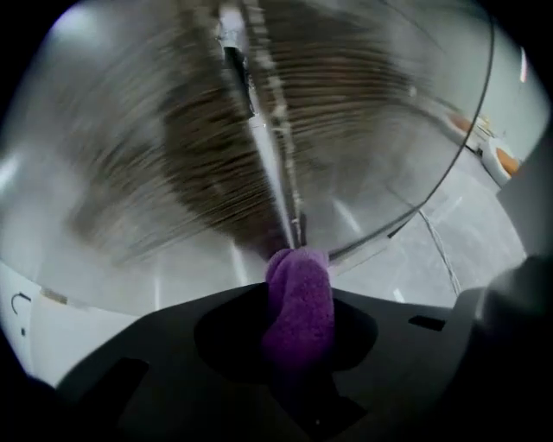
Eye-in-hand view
### What distance separates the spot at (397, 244) from the camera?
approximately 0.393 metres

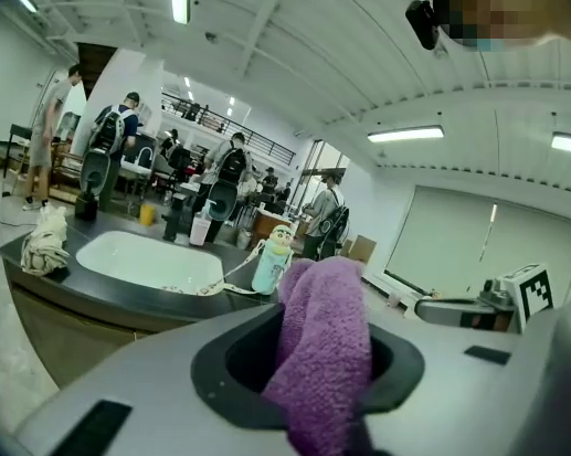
### What distance separates the spot at (276, 278) from the camera?
approximately 0.497 metres

